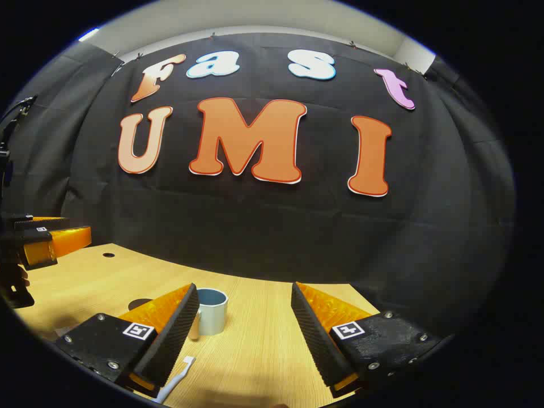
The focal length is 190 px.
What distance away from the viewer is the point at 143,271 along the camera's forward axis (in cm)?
41.3

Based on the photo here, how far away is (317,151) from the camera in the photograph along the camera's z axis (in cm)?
52.8

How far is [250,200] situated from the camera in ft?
1.865

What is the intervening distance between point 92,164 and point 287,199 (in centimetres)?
95.5

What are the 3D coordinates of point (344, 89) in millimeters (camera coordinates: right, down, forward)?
(280, -459, 489)

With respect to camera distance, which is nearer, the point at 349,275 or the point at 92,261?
the point at 92,261

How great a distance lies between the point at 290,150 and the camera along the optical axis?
531mm

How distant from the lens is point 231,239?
594mm

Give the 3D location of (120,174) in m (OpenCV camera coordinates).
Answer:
(-0.655, -0.158, 0.584)

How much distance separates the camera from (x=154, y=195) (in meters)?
0.586

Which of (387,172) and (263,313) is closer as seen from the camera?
(263,313)

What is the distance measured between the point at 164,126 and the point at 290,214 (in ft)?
1.938

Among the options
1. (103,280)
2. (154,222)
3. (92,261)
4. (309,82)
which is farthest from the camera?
(154,222)

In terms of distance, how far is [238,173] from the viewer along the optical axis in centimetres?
55.3

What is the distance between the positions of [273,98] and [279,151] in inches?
8.51

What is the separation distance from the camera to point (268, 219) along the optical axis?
0.575 m

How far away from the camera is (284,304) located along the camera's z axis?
0.397 metres

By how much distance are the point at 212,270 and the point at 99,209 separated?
666mm

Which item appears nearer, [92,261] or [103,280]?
[103,280]

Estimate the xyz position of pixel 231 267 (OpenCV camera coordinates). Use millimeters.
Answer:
(-141, 263, 611)

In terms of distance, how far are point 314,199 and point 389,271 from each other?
0.456 meters

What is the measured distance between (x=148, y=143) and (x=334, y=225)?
2.505 ft

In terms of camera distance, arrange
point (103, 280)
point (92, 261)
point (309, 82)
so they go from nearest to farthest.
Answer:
point (103, 280)
point (92, 261)
point (309, 82)
